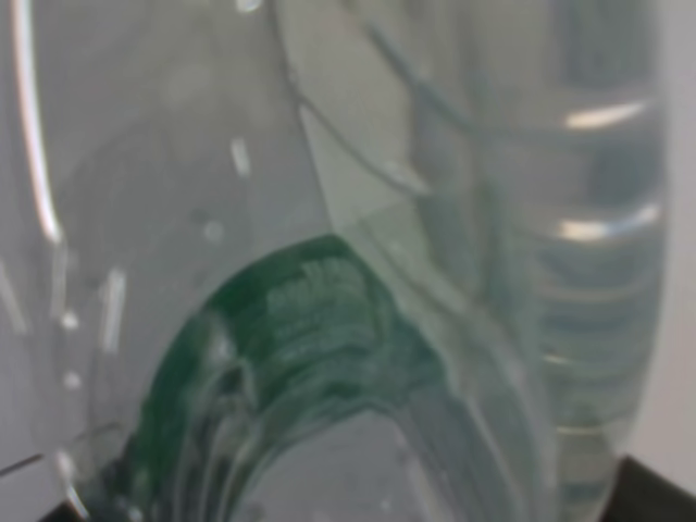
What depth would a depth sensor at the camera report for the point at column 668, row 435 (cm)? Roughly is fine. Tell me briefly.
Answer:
Somewhere near 26 centimeters.
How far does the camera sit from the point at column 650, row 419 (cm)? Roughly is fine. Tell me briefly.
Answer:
26 centimeters or so.
